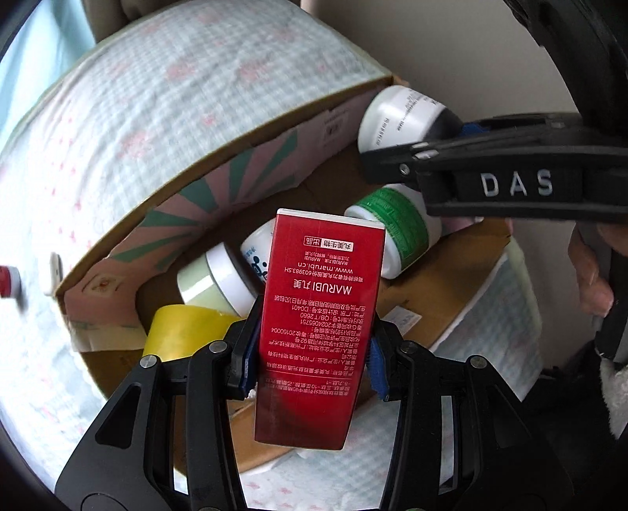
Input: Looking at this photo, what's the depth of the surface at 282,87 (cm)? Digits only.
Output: 24.8
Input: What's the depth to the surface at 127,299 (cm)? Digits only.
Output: 16.7
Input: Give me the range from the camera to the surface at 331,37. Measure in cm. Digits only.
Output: 26.7
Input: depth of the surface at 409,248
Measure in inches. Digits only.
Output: 6.5
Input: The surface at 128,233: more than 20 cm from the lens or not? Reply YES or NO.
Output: NO
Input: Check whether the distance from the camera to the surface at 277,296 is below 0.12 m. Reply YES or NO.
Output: YES
